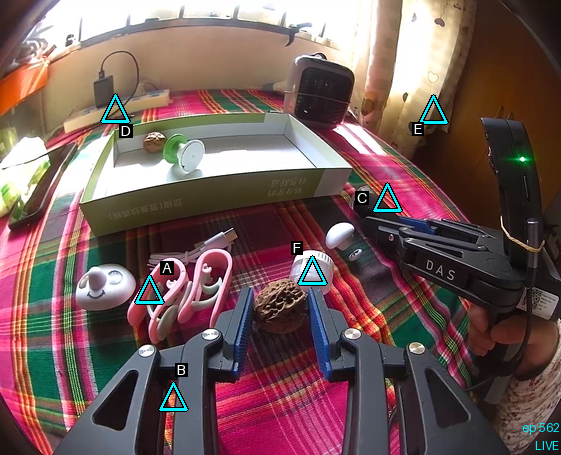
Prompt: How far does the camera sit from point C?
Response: approximately 0.253 m

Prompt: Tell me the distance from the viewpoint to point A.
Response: approximately 0.106 m

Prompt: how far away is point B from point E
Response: approximately 1.112 m

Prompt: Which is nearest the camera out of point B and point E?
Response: point B

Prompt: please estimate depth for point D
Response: approximately 0.281 m

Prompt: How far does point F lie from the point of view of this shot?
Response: approximately 0.125 m

